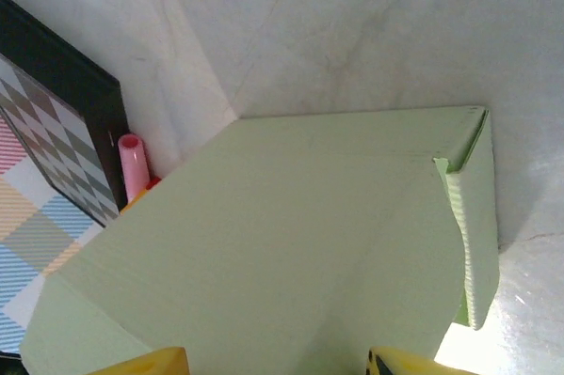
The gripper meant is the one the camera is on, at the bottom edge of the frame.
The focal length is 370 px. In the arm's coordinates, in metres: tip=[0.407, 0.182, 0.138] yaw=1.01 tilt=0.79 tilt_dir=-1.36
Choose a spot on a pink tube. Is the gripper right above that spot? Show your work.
Pink tube: pixel (132, 160)
Where the gripper would land: (277, 365)
Gap right in the image: about -0.249 m
Gap up in the image: about -0.165 m (measured in the arm's xy plane; from this camera angle, the point appears above the landing spot)
Image right, in the arm's axes = (cos(yaw), sin(yaw)) = (cos(1.01), sin(1.01)) = (0.532, 0.847)
Image up, in the arm's axes = (-sin(yaw), cos(yaw)) = (-0.847, 0.532)
Move = gap right * image right + gap up * image up = -0.249 * (0.532, 0.847) + (-0.165) * (-0.847, 0.532) = (0.007, -0.299) m
Goal = tip + move = (0.407, 0.182) + (0.007, -0.299) = (0.414, -0.117) m
Distance to move = sqrt(0.007^2 + (-0.299)^2) = 0.299 m
Lined up (within 0.02 m)? 0.299 >= 0.02, so no
